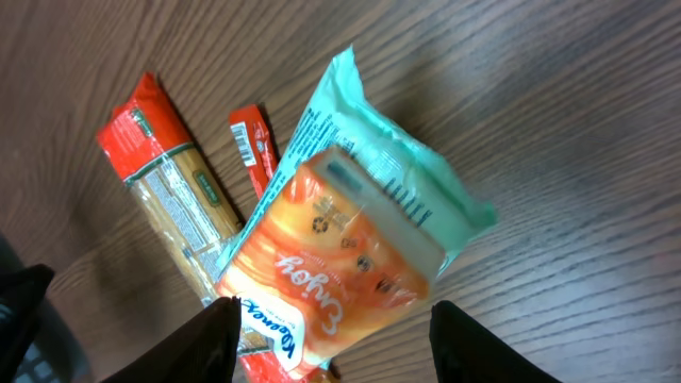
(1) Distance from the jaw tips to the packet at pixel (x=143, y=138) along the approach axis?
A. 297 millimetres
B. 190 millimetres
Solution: B
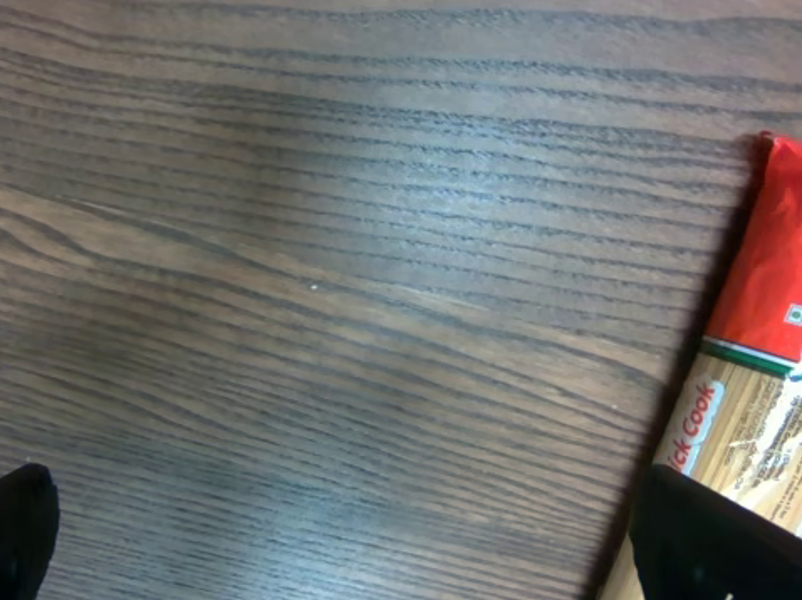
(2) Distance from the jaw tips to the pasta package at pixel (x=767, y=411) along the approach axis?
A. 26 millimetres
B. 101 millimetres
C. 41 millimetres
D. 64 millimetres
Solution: D
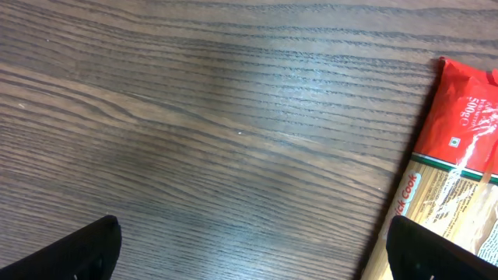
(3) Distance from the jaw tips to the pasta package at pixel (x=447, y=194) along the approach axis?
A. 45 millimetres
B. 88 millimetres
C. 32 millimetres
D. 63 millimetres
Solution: D
